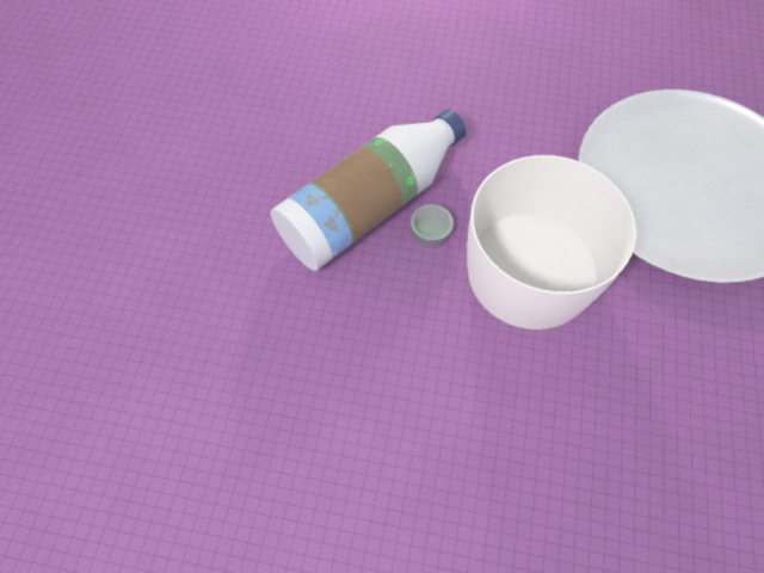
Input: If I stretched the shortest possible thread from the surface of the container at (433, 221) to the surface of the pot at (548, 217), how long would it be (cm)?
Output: 2 cm
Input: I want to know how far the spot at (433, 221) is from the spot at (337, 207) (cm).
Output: 10 cm
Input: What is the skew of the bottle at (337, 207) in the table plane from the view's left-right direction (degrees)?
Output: 42 degrees
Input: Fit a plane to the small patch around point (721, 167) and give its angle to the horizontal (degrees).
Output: 0 degrees
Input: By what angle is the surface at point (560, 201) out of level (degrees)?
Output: 84 degrees
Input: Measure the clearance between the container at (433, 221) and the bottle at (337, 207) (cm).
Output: 1 cm
